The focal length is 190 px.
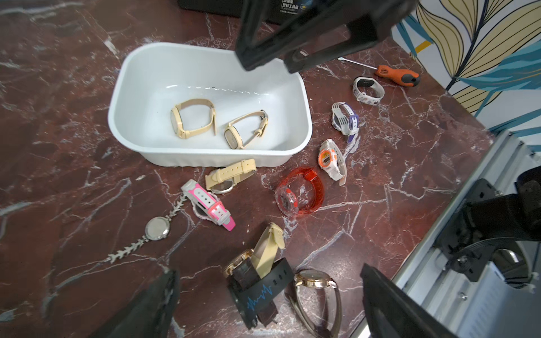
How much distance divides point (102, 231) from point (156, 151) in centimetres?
11.5

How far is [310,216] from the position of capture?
284 mm

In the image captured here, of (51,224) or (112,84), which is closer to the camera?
(51,224)

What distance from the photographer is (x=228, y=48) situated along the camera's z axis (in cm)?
38.3

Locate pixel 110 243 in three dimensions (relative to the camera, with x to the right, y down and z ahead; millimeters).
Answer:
(-185, 82, 219)

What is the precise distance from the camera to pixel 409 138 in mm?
392

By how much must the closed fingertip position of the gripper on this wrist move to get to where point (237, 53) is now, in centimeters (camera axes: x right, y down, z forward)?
(-2.2, -12.3, 3.3)

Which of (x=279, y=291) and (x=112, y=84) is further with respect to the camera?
(x=112, y=84)

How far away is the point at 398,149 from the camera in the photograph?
1.229 feet

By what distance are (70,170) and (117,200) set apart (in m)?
0.071

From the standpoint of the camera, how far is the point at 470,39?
452mm

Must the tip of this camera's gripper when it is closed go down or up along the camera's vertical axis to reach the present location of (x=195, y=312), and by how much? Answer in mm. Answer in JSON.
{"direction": "down", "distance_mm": 101}

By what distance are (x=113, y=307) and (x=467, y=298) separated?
46.3 cm

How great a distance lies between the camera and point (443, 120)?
0.438m

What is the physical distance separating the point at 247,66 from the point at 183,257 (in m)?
0.214

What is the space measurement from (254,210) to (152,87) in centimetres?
23.9

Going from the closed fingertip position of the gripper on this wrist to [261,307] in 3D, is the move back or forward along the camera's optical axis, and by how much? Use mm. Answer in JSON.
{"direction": "forward", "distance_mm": 81}

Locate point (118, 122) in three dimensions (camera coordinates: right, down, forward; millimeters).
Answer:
(-172, -48, 214)

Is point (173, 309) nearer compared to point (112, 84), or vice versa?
point (173, 309)

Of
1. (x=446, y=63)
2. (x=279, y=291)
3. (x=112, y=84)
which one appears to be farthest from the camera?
(x=446, y=63)

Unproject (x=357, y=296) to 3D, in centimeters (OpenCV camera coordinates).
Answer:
(11.8, 16.2, 25.4)

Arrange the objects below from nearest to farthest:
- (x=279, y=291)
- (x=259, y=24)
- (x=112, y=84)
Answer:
(x=259, y=24), (x=279, y=291), (x=112, y=84)

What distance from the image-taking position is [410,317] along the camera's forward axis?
2.52 inches

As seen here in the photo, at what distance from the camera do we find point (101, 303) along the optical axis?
0.198 meters

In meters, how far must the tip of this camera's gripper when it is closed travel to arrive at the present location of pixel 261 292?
0.104

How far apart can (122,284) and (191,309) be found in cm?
7.9

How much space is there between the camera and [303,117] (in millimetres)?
281
